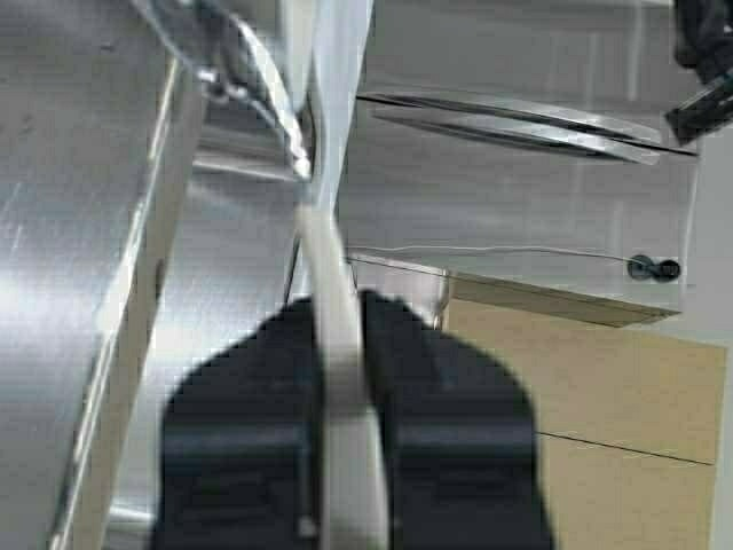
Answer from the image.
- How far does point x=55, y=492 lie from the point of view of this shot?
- ~31.6 cm
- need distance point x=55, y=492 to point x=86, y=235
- ~10.9 cm
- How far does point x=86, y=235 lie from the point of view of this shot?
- ~33.2 cm
